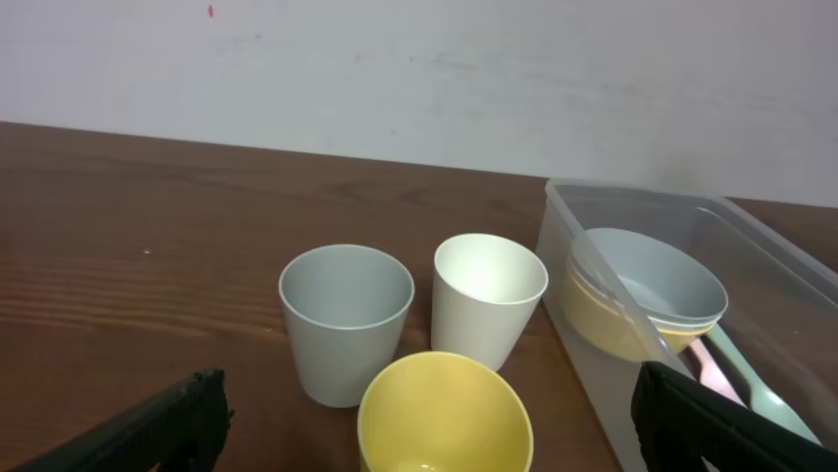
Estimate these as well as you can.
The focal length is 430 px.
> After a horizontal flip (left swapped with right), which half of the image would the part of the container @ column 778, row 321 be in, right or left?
left
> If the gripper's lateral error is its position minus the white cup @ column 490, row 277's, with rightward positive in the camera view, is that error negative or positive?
negative
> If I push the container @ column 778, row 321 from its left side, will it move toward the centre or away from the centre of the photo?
away from the centre
